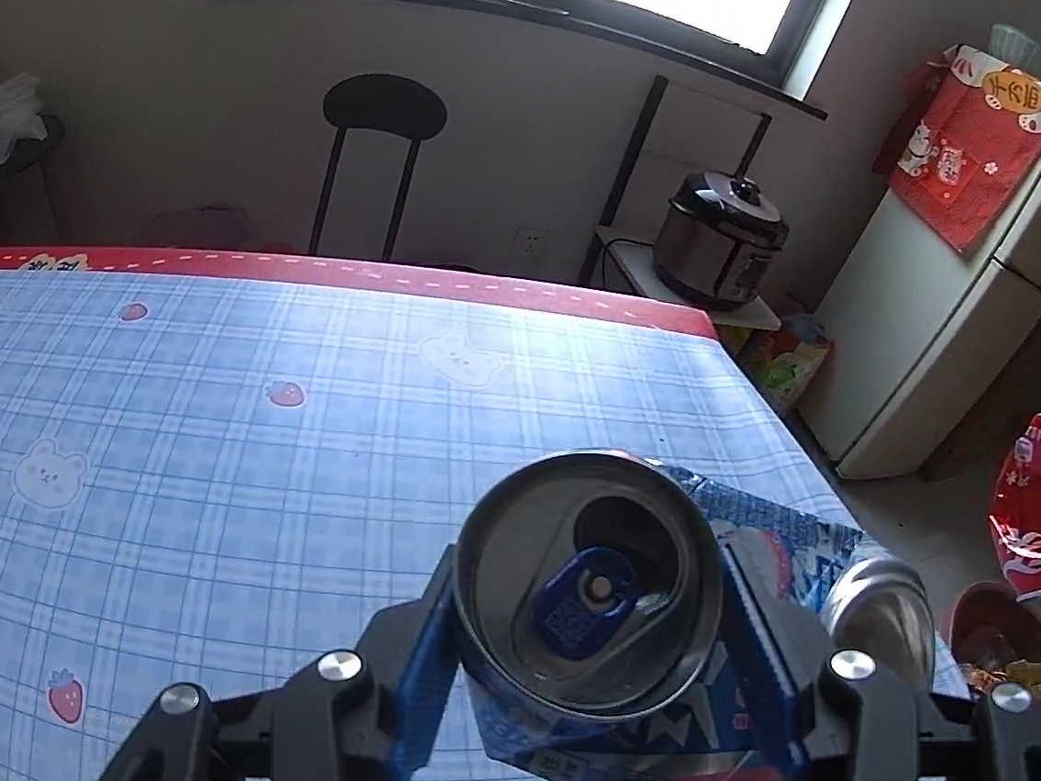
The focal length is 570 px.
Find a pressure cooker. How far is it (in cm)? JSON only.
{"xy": [720, 238], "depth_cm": 114.2}
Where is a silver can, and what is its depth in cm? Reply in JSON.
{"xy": [587, 569], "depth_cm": 9.7}
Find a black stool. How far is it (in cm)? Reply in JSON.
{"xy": [393, 105], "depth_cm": 87.1}
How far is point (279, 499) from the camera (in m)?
0.297
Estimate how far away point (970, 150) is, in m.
1.156
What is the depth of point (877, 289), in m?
1.521
